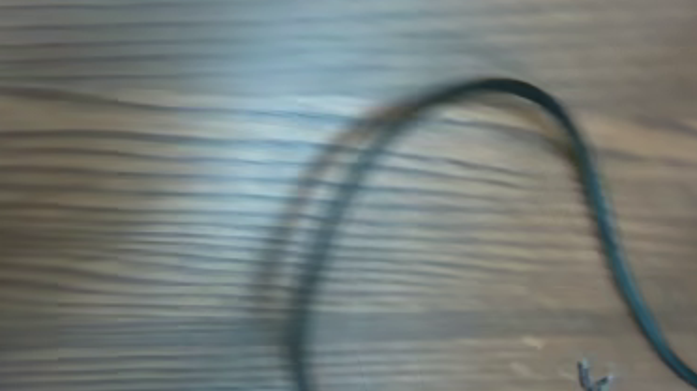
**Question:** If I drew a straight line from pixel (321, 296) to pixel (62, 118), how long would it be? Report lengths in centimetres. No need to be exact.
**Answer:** 10

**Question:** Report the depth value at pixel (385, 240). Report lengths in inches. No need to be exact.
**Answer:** 8

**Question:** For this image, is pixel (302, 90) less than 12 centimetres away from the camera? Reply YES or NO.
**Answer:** NO

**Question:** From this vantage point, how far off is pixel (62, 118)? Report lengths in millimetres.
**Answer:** 178

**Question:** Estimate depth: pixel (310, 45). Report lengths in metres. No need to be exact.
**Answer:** 0.20

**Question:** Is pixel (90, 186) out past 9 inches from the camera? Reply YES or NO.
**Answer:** NO

